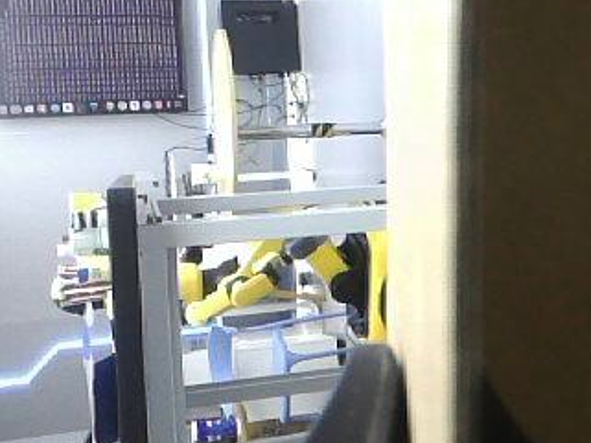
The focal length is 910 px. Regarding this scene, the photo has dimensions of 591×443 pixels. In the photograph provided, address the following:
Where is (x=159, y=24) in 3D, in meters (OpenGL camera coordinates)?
(-0.795, 1.165, -5.453)

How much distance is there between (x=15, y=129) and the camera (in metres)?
5.484

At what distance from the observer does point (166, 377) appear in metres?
1.893

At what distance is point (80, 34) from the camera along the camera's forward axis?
5.418 metres

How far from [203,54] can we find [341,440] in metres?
5.530

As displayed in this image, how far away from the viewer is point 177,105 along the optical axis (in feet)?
18.161

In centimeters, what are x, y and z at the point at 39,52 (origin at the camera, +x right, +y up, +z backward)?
(-145.1, 97.8, -541.3)

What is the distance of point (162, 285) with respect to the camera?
6.168 ft

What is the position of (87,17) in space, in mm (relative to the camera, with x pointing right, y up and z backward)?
(-1189, 1186, -5404)

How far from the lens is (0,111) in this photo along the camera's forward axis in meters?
5.446

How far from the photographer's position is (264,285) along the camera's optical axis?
13.768 feet

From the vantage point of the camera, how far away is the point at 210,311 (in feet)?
13.845

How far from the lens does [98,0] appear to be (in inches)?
212.34

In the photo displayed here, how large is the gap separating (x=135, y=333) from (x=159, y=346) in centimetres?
7.7
